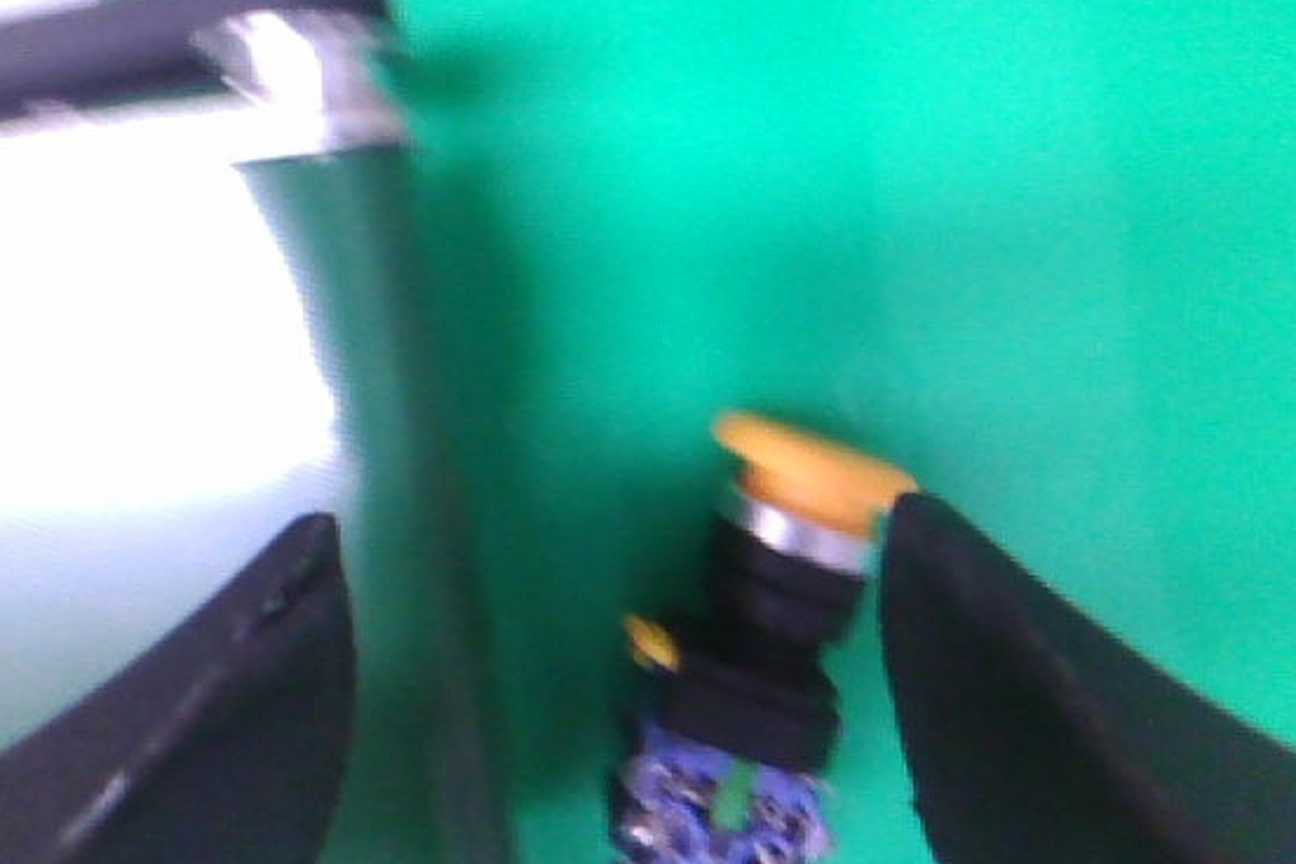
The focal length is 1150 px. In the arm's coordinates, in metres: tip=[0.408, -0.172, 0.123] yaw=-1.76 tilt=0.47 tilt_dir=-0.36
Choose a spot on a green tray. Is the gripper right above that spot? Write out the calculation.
Green tray: at (888, 95)
Where the gripper would land: (584, 501)
Offset right in the picture ≈ 0.065 m
Offset up in the picture ≈ 0.082 m
Picture right, in the arm's axes = (cos(yaw), sin(yaw)) = (cos(-1.76), sin(-1.76)) = (-0.188, -0.982)
Picture up, in the arm's axes = (-sin(yaw), cos(yaw)) = (0.982, -0.188)
Move = offset right × picture right + offset up × picture up = 0.065 × (-0.188, -0.982) + 0.082 × (0.982, -0.188) = (0.068, -0.079) m
New position = tip + move = (0.408, -0.172) + (0.068, -0.079) = (0.476, -0.251) m
Length of the move = √(0.068² + (-0.079)²) = 0.104 m
Lined up (within 0.02 m)? 0.104 ≥ 0.02, so no
